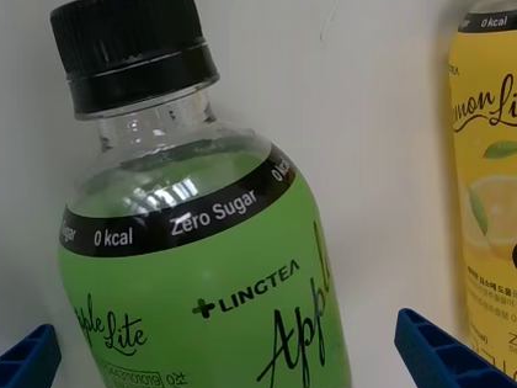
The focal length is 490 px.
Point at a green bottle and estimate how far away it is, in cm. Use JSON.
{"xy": [206, 287], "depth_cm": 8.9}
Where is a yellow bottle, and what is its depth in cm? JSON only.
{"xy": [483, 62], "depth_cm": 16.6}
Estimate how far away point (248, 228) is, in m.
0.091
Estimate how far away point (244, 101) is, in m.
0.156
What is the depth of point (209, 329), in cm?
9.1
